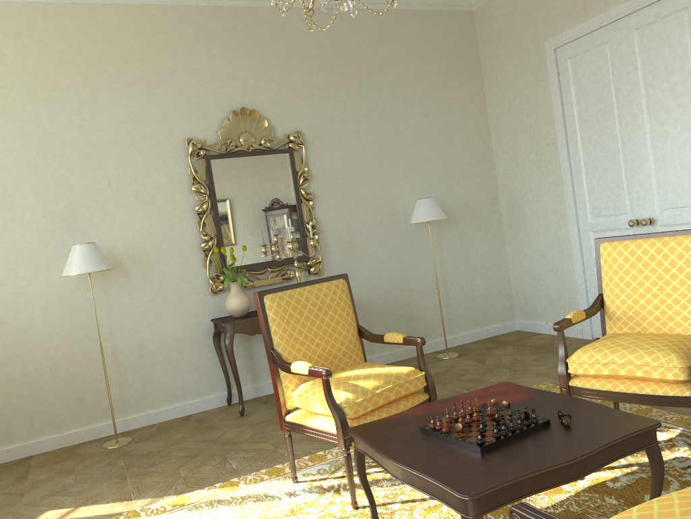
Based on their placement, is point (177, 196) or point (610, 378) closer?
point (610, 378)

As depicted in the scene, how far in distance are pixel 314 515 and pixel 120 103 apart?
3682 mm

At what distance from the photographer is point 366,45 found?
232 inches

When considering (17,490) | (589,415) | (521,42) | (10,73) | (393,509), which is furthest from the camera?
(521,42)

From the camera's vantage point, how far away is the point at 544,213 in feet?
19.6

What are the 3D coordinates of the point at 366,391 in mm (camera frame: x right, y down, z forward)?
(107, 661, 3000)

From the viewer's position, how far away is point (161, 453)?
4.20 meters

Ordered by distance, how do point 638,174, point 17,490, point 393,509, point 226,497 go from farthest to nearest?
point 638,174 > point 17,490 > point 226,497 > point 393,509

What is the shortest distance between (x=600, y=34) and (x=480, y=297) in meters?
2.76

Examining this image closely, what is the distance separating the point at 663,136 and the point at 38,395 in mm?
5282

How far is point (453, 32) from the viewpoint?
20.8 ft

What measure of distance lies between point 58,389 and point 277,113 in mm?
2988

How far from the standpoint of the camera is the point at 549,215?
5901 millimetres

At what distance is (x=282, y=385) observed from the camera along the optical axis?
3299mm

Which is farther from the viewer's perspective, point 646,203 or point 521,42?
point 521,42

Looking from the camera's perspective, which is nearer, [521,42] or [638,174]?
[638,174]

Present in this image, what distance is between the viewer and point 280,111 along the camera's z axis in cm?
552

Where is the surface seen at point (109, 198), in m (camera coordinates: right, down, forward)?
(-1.93, -0.50, 4.90)

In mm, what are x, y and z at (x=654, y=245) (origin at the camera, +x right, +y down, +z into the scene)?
(1676, -75, 3248)

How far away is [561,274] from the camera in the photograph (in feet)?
19.3

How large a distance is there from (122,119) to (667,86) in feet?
14.2

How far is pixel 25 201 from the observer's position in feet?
15.3

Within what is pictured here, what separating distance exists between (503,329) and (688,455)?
356 centimetres
